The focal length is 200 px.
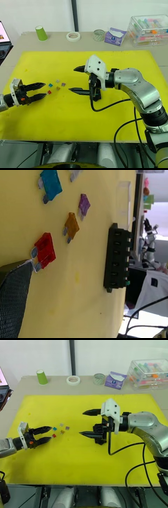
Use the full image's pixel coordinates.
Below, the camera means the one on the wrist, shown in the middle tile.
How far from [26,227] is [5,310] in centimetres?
4.8

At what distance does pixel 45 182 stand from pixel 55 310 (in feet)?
0.295

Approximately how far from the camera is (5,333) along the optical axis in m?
0.069

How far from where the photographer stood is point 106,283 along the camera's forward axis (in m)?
0.304

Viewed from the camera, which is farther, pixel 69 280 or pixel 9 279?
pixel 69 280

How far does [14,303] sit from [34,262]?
0.039m

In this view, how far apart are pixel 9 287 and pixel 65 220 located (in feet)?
0.287

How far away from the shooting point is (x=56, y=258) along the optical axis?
140mm

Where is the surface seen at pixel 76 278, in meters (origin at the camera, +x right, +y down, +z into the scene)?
(-0.007, 0.023, 0.187)

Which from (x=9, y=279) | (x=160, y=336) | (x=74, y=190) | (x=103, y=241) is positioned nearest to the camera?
(x=9, y=279)

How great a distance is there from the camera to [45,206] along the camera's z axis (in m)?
0.118

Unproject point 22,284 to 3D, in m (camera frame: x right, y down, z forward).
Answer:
(-0.027, 0.013, 0.084)

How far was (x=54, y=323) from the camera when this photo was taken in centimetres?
14.6

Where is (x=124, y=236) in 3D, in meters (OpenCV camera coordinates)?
(0.062, -0.028, 0.306)

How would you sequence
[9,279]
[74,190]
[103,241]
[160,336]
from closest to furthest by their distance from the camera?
[9,279] → [74,190] → [103,241] → [160,336]

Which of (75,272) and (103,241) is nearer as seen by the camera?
(75,272)

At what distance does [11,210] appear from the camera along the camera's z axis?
90 mm

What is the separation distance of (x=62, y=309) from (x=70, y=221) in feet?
0.232

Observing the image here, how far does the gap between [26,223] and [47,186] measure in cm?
2.7

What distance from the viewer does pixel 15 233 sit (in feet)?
0.312

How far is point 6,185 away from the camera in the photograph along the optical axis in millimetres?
85

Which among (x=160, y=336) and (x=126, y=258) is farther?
(x=160, y=336)

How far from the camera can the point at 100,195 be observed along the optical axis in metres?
0.239
